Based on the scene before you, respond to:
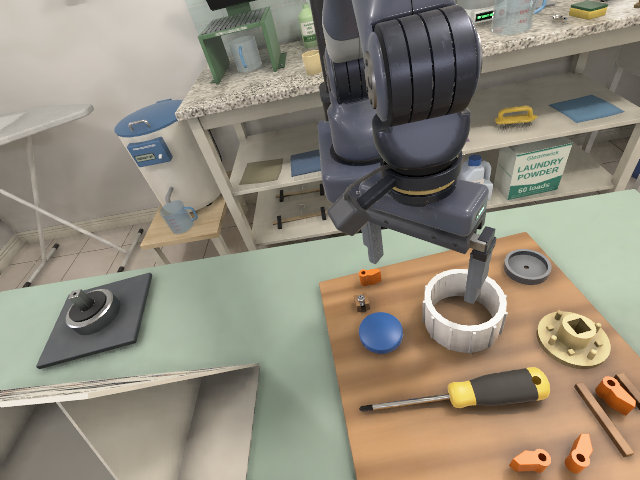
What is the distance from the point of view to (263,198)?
6.900 ft

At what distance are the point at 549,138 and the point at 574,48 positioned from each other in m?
0.348

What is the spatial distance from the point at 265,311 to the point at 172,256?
173.7 cm

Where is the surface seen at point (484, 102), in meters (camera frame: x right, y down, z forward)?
(0.818, -0.684, 1.746)

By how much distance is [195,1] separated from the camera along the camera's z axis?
1572 mm

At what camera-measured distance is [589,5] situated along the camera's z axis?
3.847ft

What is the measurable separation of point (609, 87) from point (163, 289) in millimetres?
2191

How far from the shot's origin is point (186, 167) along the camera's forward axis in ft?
5.536

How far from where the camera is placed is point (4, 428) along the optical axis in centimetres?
46.3

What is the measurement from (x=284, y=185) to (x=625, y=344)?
1.328 m

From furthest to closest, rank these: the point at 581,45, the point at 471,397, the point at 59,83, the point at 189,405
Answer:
the point at 59,83
the point at 581,45
the point at 189,405
the point at 471,397

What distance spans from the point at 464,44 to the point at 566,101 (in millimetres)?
1792

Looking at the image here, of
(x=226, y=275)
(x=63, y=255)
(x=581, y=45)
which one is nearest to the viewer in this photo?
(x=226, y=275)

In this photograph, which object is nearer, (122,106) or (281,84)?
(281,84)

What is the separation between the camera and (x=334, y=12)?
1.734 ft

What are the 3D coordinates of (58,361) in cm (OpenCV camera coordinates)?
(-40.9, 19.0, 54.9)

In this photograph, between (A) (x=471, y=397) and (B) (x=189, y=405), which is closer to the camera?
(A) (x=471, y=397)

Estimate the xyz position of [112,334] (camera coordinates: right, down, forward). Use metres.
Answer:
(-0.334, 0.152, 0.564)

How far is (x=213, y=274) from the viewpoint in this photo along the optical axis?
63.7 centimetres

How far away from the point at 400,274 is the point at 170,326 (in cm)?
37.8

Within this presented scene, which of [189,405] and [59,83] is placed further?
[59,83]

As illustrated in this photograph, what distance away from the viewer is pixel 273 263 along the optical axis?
62.7 centimetres

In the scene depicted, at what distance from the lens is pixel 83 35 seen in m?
1.653
